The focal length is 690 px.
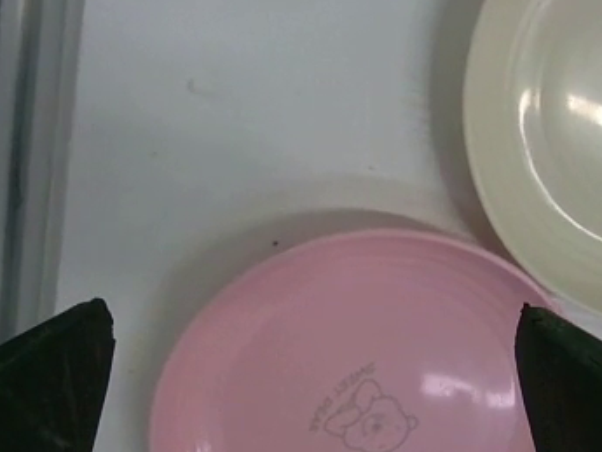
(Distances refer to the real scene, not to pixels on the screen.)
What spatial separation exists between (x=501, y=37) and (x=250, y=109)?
107mm

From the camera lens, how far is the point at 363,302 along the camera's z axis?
30.1 cm

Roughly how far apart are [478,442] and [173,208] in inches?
7.05

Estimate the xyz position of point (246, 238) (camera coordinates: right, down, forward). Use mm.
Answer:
(-23, 5, 301)

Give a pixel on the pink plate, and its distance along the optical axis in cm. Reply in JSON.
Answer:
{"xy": [351, 428], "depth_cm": 31.7}

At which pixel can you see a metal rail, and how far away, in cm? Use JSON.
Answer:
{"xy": [35, 79], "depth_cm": 29.9}

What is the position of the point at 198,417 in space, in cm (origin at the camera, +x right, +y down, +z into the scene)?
(-4.6, 8.6, 30.9)

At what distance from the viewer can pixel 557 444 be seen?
11.8 centimetres

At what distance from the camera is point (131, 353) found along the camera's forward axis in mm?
314

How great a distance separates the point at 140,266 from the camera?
304 millimetres

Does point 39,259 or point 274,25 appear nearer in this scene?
point 274,25

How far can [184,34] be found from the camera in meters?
0.282

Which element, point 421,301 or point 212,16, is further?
point 421,301

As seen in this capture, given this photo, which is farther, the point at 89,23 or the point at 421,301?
the point at 421,301

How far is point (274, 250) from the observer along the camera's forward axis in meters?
0.302

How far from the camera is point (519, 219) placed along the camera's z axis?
287 millimetres

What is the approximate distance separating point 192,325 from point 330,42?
0.130 meters

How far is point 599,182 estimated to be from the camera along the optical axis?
0.289 m

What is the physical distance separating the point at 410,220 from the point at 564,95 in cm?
8.4
